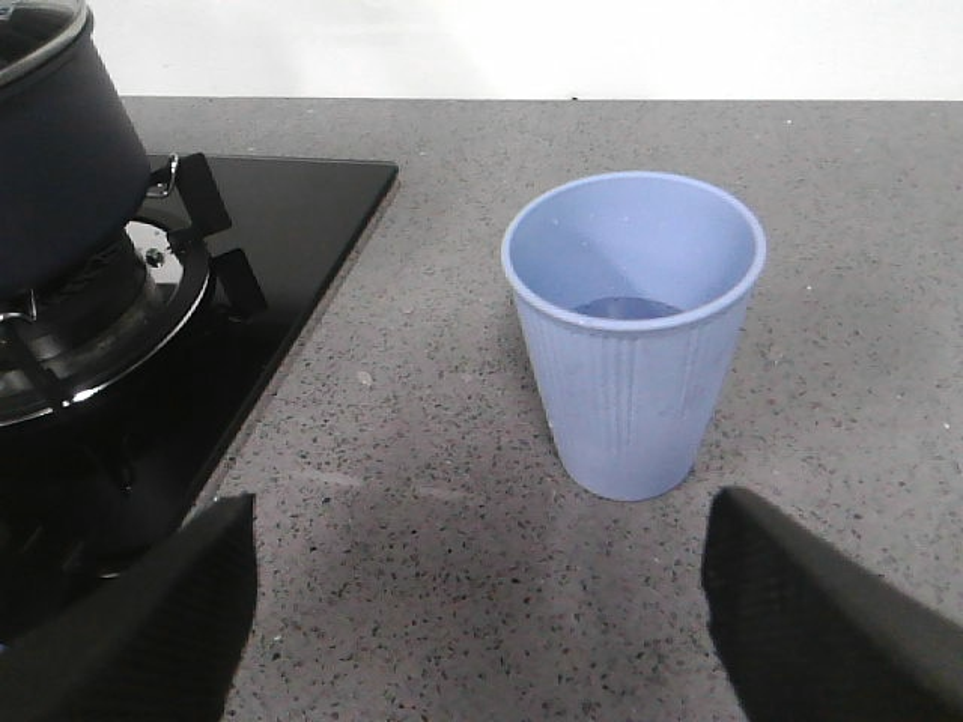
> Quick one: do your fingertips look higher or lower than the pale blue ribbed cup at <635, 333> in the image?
Lower
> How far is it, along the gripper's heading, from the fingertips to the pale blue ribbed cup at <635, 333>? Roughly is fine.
10 cm
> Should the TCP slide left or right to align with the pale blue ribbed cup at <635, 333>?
Right
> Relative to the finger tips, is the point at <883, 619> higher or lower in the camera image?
Lower
